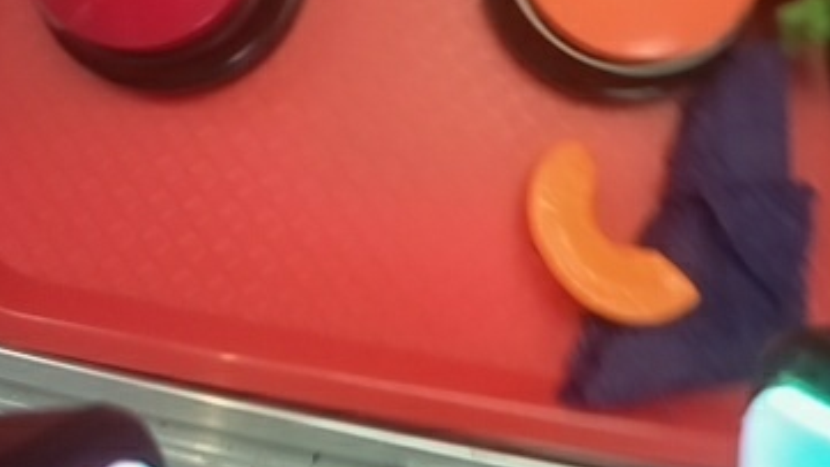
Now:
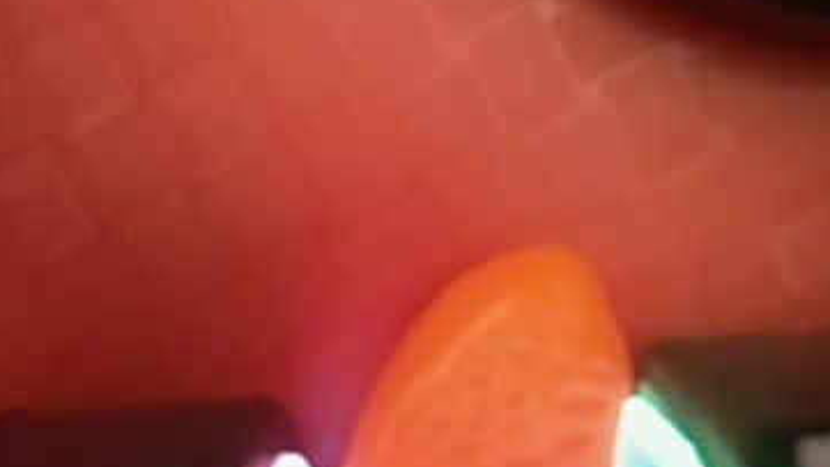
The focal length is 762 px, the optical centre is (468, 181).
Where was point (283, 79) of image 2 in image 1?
[486, 133]
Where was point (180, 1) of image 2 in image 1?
[456, 116]
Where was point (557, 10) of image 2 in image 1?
[554, 105]
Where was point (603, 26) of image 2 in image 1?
[567, 107]
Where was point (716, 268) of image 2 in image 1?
[606, 166]
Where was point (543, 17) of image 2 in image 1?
[551, 107]
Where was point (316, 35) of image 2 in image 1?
[493, 120]
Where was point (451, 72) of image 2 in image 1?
[529, 125]
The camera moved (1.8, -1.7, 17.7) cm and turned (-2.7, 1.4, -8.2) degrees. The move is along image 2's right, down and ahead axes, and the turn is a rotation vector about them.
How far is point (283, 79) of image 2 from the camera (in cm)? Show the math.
In image 1: (486, 133)
Lens distortion: small
With the camera's turn undone = (486, 133) rotated by (2.7, -1.4, 8.2) degrees = (477, 99)
Disparity in x = 477 - 283 = 194 px
Pixels from centre = 477 - 468 = 9 px
Depth = (focal length * move right - pixels from centre * move ahead) / disparity = (762 * 1.8 - 9 * 17.7) / 194 = (1371.6 - 159.3) / 194 = 1212.3 / 194 = 6.2 cm
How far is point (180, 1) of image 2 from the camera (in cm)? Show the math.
In image 1: (456, 116)
Lens distortion: small
With the camera's turn undone = (456, 116) rotated by (2.7, -1.4, 8.2) degrees = (449, 77)
Disparity in x = 449 - 180 = 269 px
Pixels from centre = 449 - 468 = -19 px
Depth = (focal length * move right - pixels from centre * move ahead) / disparity = (762 * 1.8 - (-19) * 17.7) / 269 = (1371.6 - (-336.3)) / 269 = 1707.9 / 269 = 6.3 cm
